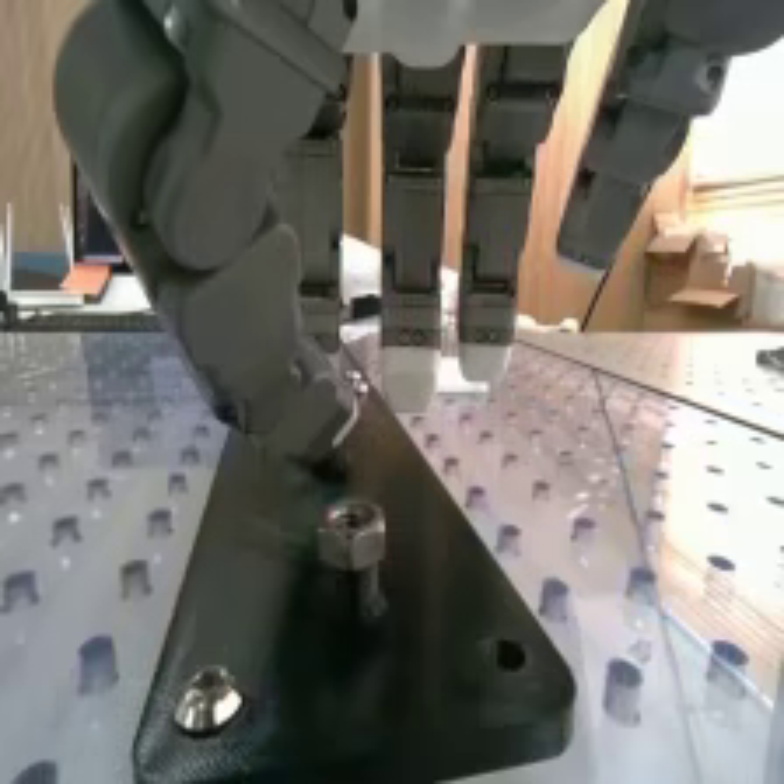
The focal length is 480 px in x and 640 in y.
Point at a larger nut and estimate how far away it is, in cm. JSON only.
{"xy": [351, 533], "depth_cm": 8.8}
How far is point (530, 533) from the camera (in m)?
0.139
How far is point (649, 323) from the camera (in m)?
3.198
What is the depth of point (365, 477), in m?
0.151
